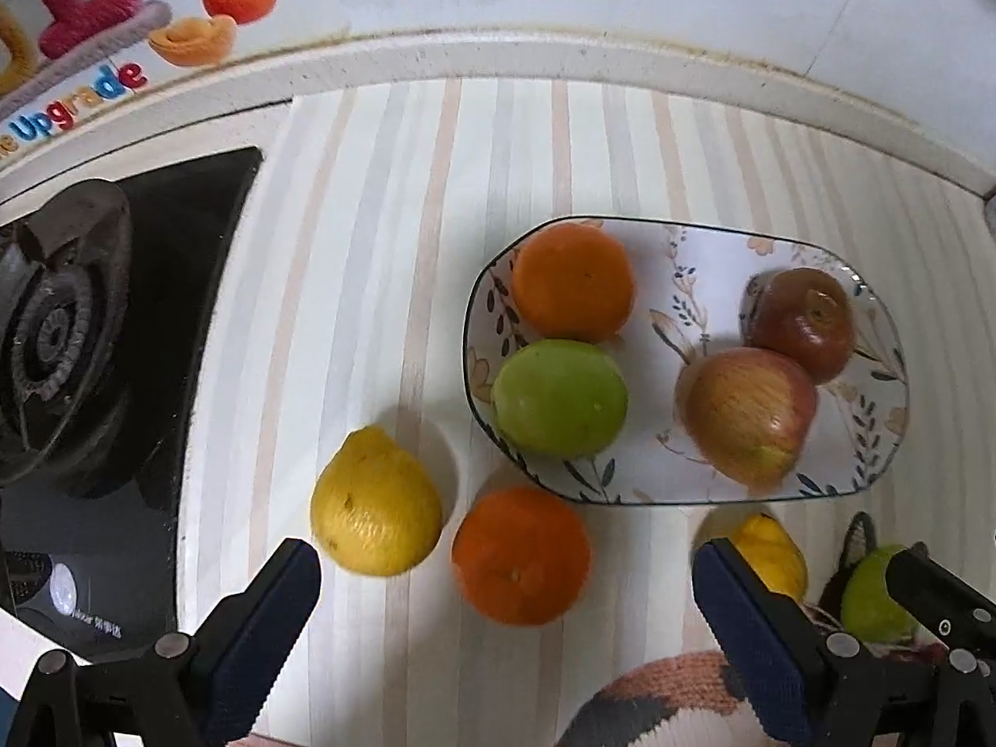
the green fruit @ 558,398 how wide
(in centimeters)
My estimate is 6.0 cm.
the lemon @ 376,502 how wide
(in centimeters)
My estimate is 6.0 cm.
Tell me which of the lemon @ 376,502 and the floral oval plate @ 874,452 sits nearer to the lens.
Should be the lemon.
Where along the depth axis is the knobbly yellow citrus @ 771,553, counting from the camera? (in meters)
About 0.192 m from the camera.
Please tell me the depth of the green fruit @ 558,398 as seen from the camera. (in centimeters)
Maybe 20.2 cm.
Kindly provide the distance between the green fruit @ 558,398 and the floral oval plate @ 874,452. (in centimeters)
I'd say 20.3 cm.
